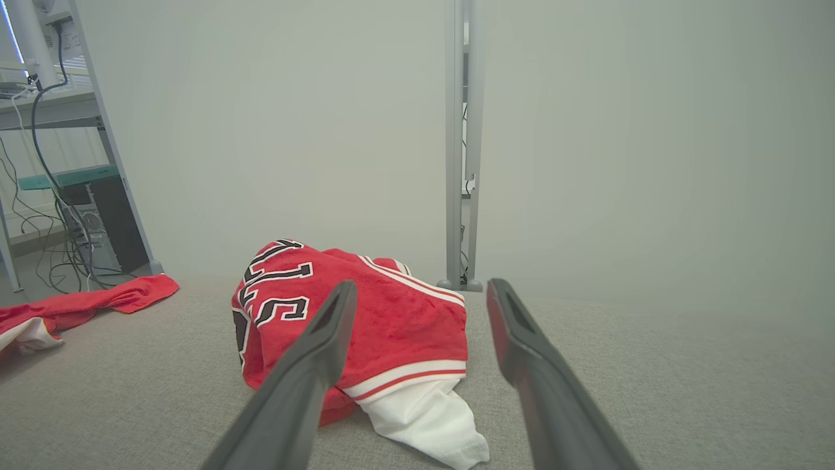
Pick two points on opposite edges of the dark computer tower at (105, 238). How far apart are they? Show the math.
Physical size ~ 44.3 cm
Endpoints: (86, 183), (116, 270)
Size in the image = sqrt((116 - 86)**2 + (270 - 183)**2) = 92 px
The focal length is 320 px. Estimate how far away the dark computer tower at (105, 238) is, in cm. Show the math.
Depth = focal length * physical size / size in the image = 320 * 44.3 / 92 = 154.1 cm
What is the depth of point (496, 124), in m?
0.665
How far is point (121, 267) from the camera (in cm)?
159.2
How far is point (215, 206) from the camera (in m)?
0.903
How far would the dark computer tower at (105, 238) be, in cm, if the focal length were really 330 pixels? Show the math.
Depth = focal length * physical size / size in the image = 330 * 44.3 / 92 = 158.9 cm
